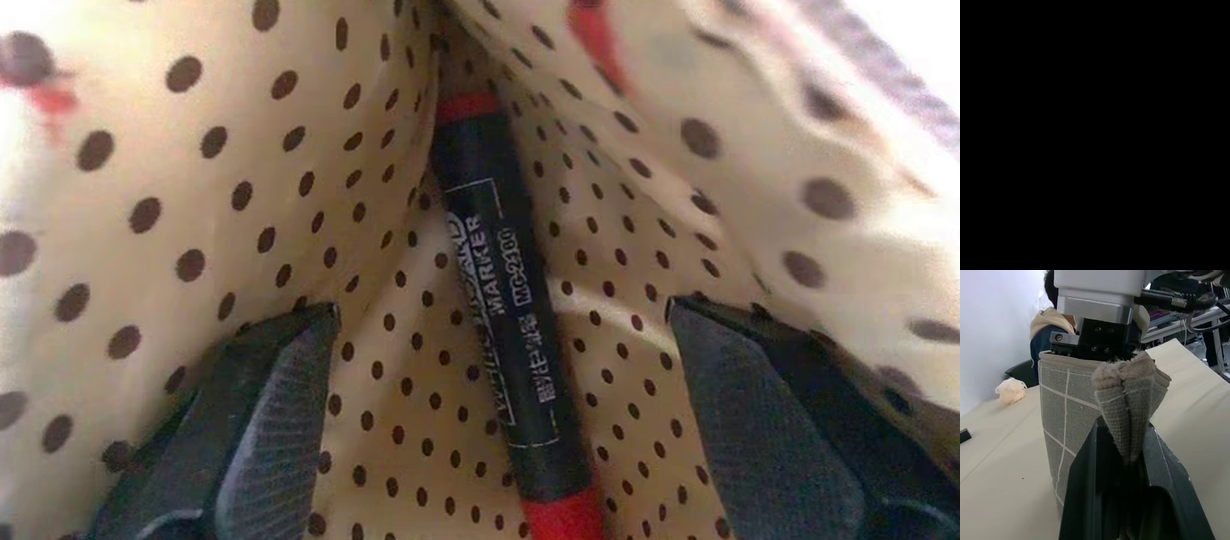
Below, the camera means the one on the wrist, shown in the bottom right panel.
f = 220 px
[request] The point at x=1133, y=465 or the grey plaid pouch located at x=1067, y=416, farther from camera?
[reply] grey plaid pouch located at x=1067, y=416
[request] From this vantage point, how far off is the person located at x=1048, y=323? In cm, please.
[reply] 88
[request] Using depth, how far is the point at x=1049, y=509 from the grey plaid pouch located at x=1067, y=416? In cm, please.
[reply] 10
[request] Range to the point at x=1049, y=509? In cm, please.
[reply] 20
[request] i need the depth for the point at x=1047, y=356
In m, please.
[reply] 0.15
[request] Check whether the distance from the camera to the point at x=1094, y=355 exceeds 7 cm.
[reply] yes
